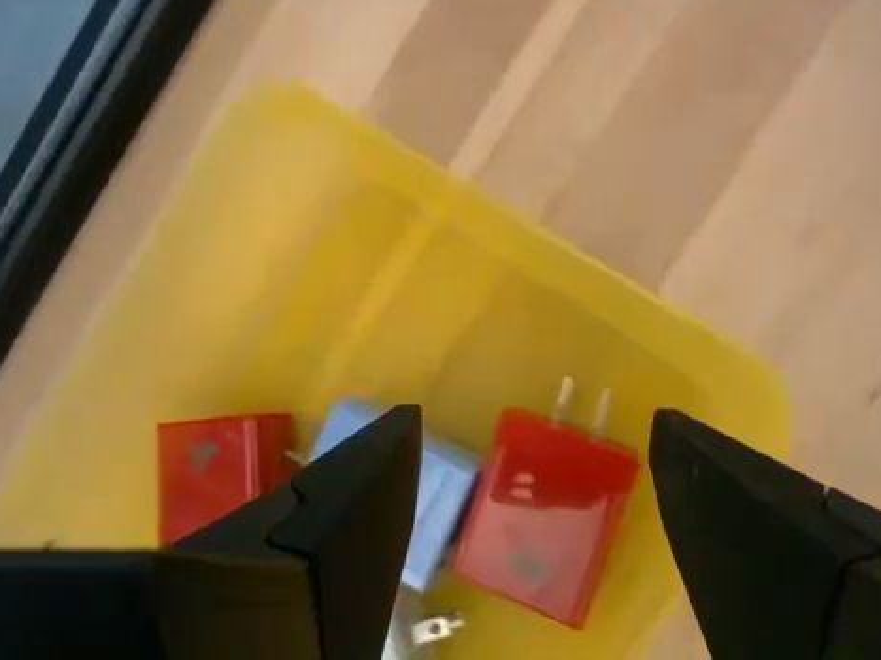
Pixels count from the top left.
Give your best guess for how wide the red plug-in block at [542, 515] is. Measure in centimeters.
To fit around the red plug-in block at [542, 515], the fingers should spread 4.3 centimeters.

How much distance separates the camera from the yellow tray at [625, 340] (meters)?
Along the camera's viewing axis, the yellow tray at [625, 340] is 0.214 meters out.

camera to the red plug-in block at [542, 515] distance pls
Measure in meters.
Relative to the camera, the red plug-in block at [542, 515] sits at a depth of 0.186 meters.

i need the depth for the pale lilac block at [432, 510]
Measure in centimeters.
The pale lilac block at [432, 510] appears at a camera distance of 19.4 centimeters.

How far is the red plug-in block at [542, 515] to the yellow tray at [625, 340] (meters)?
From the red plug-in block at [542, 515] to the yellow tray at [625, 340] it is 0.068 meters.

